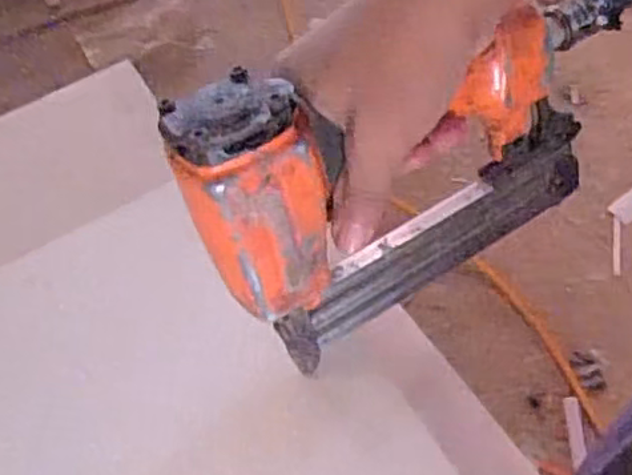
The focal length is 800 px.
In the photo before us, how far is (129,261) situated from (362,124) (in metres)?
0.211

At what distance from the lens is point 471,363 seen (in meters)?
1.360

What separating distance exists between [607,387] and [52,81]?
1.222m

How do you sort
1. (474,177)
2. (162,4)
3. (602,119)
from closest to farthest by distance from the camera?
(474,177)
(602,119)
(162,4)

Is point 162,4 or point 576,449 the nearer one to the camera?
point 576,449

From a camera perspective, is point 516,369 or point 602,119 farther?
point 602,119

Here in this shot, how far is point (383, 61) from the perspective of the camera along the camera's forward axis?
0.360 meters

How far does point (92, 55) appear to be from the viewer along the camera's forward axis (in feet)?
5.549

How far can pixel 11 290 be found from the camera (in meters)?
0.491

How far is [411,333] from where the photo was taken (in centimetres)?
51.9

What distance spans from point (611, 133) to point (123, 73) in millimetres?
1185

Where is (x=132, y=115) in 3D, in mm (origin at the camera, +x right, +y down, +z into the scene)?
(-139, -93, 612)

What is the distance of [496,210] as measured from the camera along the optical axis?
46.8 cm

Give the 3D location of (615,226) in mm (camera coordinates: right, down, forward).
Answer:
(546, -19, 1450)

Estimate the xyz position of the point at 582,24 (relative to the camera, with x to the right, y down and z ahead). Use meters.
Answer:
(0.141, -0.113, 0.421)

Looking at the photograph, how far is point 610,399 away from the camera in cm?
129.7

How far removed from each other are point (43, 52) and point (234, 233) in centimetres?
147.5

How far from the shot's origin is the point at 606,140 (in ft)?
5.151

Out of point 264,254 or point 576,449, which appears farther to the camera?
point 576,449

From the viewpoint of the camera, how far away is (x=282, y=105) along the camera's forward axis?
0.335 metres

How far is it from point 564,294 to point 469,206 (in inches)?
40.55

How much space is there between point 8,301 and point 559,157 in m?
0.339

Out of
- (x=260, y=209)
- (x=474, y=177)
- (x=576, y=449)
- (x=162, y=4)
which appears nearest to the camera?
(x=260, y=209)
